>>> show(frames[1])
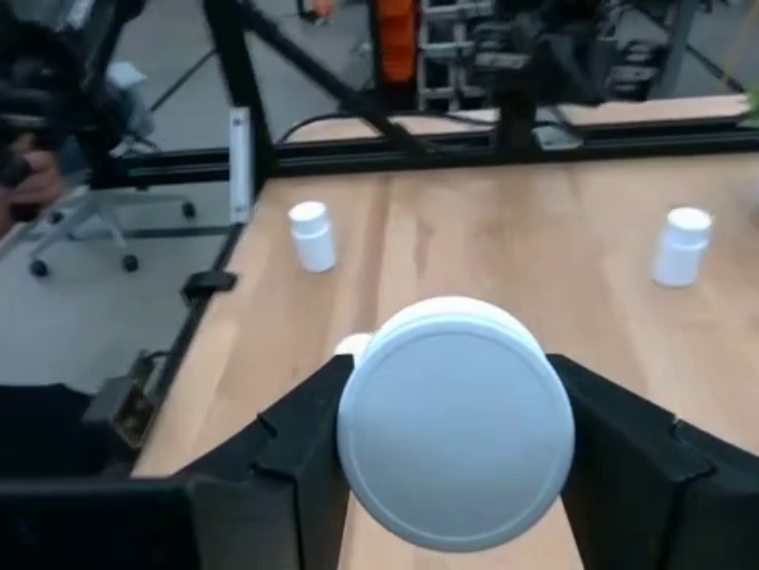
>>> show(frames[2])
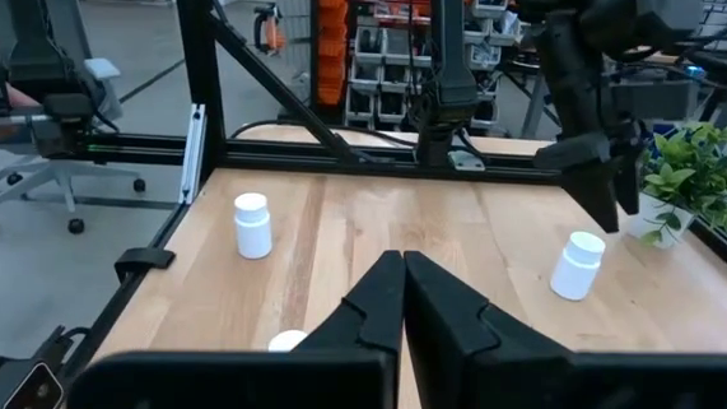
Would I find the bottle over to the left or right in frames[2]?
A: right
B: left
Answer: B
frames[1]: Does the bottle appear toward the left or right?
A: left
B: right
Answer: B
